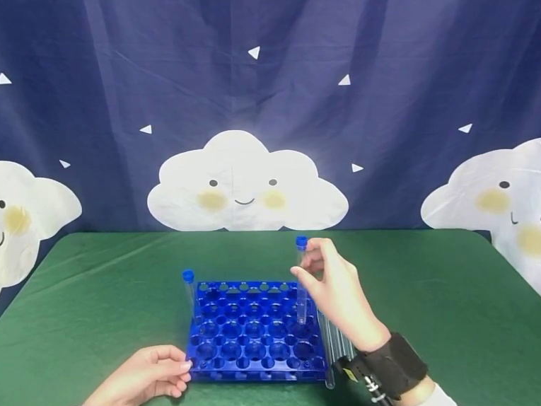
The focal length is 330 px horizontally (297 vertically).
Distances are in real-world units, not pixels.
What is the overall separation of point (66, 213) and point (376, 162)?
0.73 meters

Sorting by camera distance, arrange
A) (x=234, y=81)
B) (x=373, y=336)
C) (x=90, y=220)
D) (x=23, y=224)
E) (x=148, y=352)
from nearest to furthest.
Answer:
(x=373, y=336) → (x=148, y=352) → (x=234, y=81) → (x=23, y=224) → (x=90, y=220)

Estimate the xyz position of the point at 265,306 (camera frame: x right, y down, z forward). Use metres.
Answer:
(-0.009, 0.194, 0.574)

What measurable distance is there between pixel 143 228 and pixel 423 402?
0.66m

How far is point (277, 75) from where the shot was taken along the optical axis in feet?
1.94

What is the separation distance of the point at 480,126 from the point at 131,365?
2.501 feet

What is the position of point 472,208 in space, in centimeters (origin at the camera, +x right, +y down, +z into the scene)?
(45.9, 1.3, 80.0)

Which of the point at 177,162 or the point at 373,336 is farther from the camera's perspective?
the point at 177,162

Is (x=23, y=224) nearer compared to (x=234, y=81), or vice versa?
(x=234, y=81)

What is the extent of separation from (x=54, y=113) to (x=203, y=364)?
1.875 feet

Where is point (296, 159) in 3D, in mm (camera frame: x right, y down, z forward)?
(54, -103, 706)

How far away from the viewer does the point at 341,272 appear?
42.2 cm

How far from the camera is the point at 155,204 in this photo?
75.1 centimetres

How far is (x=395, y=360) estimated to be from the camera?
1.219ft

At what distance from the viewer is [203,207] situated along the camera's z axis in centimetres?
76.3

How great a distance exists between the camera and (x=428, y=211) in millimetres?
802

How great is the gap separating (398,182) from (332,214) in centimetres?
16.2

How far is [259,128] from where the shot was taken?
0.65 m

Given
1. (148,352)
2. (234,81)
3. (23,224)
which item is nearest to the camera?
(148,352)

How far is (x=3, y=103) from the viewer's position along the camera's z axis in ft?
1.90

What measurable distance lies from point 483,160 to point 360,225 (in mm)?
289

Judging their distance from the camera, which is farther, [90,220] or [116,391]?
[90,220]

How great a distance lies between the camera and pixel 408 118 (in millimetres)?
658
